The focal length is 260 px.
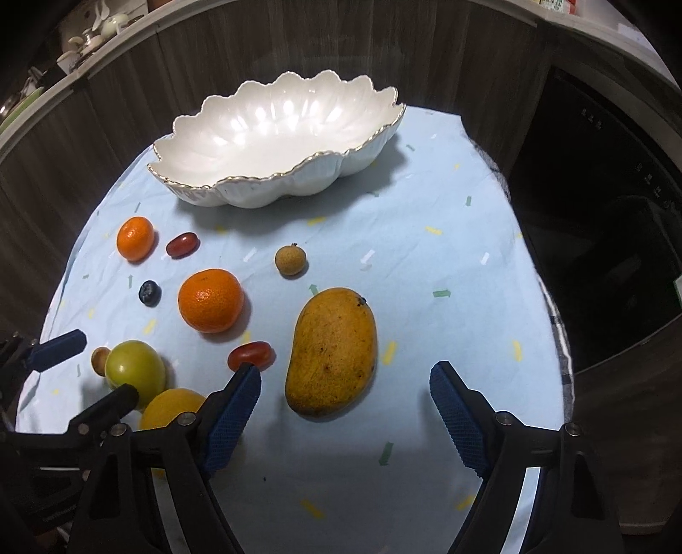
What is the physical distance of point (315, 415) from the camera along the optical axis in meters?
0.130

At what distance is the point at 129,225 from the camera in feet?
0.618

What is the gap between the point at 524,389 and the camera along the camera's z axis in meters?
0.142

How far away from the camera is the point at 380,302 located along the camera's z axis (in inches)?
7.10

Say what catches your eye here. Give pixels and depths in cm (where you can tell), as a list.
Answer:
- yellow mango (332, 350): 13.4 cm
- pale blue cloth (426, 272): 19.0 cm
- dark appliance (617, 233)

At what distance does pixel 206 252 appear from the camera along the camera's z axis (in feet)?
0.688

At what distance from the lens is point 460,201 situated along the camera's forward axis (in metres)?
0.224

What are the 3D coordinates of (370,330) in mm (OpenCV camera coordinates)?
(14, 20, 144)

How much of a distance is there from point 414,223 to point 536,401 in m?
0.171

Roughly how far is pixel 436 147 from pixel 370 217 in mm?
157

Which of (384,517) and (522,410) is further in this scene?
(522,410)

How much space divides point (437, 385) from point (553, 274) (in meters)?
0.595

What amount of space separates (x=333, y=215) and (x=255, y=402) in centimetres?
16.4

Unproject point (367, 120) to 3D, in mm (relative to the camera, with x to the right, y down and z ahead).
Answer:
(27, -206, 263)

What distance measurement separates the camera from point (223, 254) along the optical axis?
0.207m

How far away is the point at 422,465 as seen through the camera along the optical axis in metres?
0.127

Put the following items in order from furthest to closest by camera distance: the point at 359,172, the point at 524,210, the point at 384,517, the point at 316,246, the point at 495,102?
1. the point at 524,210
2. the point at 495,102
3. the point at 359,172
4. the point at 316,246
5. the point at 384,517
